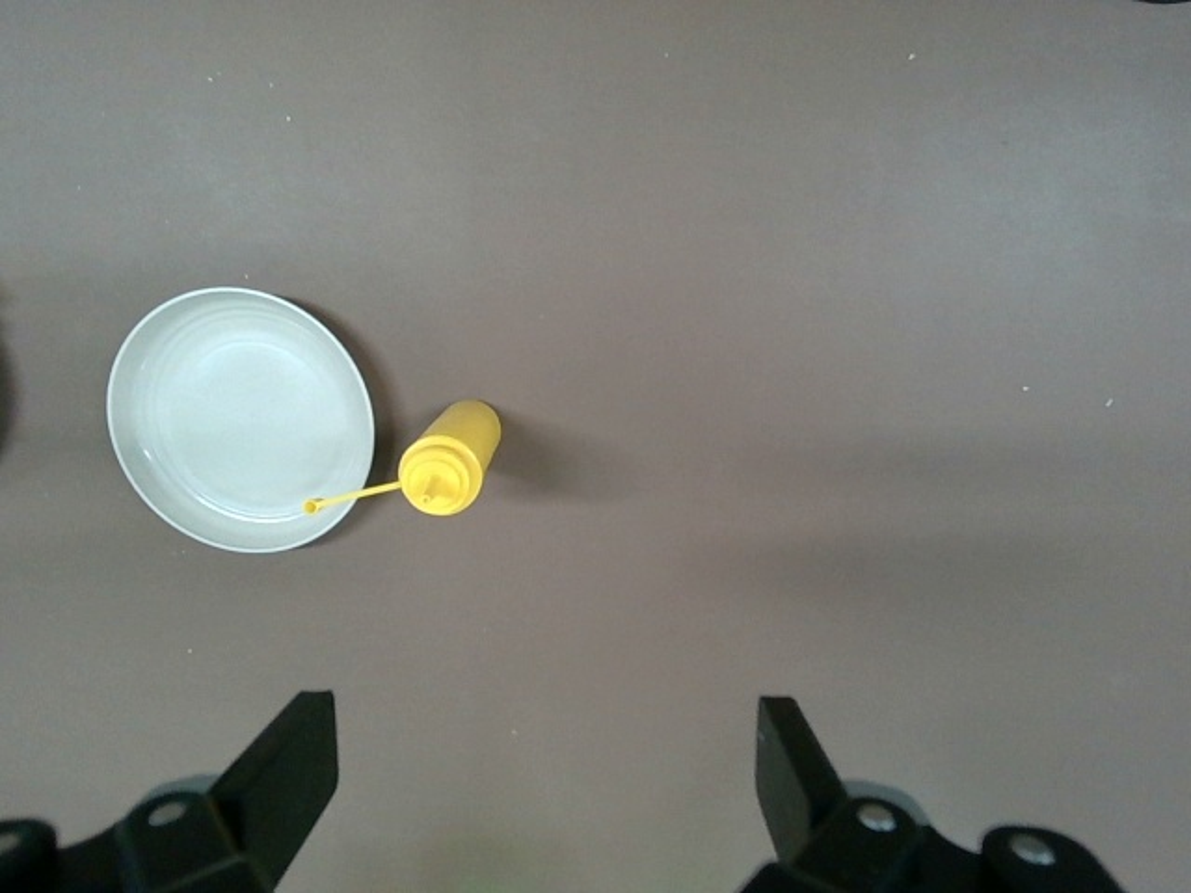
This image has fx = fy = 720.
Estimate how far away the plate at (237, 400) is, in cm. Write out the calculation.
Physical size ~ 19.6 cm
Edges: (108, 420), (373, 420)
Size in the image = 373 - 108 = 265 px
Distance = focal length * physical size / size in the image = 720 * 19.6 / 265 = 53.3 cm
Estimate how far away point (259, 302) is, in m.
0.513
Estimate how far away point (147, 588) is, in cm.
58.3
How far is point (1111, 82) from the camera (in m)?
0.486
